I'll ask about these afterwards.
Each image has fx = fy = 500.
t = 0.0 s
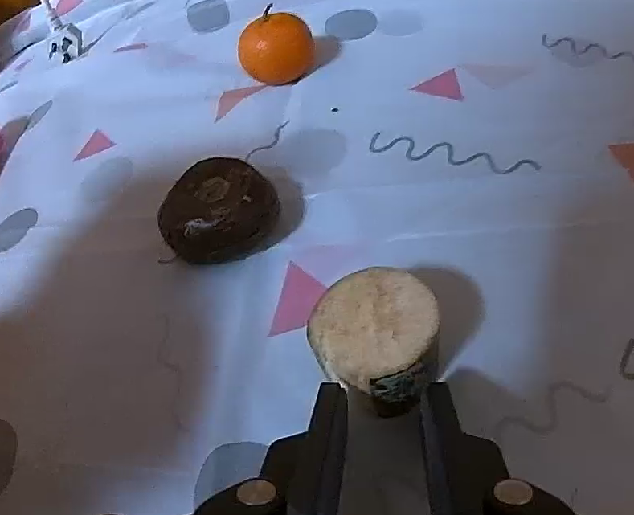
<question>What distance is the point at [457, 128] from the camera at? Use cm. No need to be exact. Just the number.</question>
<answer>19</answer>
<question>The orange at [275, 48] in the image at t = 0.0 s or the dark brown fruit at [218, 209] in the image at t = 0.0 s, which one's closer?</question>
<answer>dark brown fruit</answer>
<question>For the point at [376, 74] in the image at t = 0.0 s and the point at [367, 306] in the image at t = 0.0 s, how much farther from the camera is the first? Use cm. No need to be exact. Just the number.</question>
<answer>11</answer>
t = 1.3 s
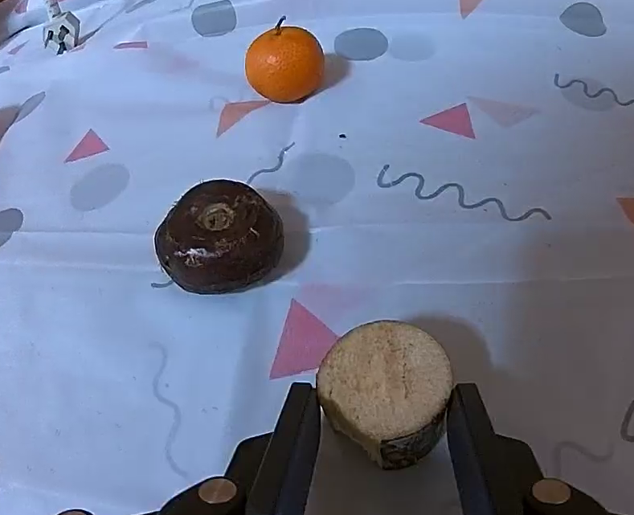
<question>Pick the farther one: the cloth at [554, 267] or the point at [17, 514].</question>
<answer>cloth at [554, 267]</answer>
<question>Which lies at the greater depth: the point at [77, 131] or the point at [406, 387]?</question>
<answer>point at [77, 131]</answer>
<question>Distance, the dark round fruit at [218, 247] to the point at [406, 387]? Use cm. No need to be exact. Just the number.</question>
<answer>7</answer>
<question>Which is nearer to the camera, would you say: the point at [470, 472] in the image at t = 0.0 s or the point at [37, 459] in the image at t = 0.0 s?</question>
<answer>point at [470, 472] in the image at t = 0.0 s</answer>
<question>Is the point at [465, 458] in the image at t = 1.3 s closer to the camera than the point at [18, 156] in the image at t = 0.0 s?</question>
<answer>Yes</answer>
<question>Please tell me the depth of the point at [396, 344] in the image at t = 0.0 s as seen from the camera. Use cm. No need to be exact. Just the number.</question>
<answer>11</answer>
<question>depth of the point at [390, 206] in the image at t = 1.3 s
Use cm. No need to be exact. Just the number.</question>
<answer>18</answer>
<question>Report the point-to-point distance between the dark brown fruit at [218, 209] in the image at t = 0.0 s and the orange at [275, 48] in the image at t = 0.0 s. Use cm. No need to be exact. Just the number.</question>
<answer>11</answer>
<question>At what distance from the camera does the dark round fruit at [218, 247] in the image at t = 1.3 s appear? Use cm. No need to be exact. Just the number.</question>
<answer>15</answer>
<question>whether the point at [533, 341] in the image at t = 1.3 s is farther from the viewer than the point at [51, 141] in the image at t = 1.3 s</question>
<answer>No</answer>
